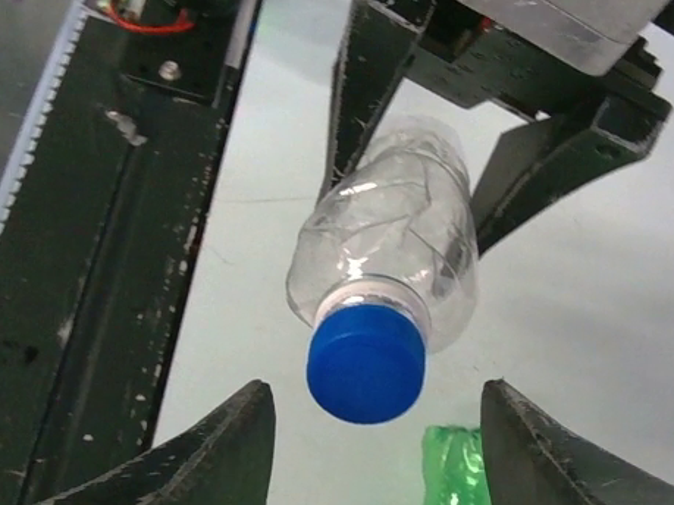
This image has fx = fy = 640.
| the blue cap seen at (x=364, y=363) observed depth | 15.1 centimetres |
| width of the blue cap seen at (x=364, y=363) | 2.8 centimetres |
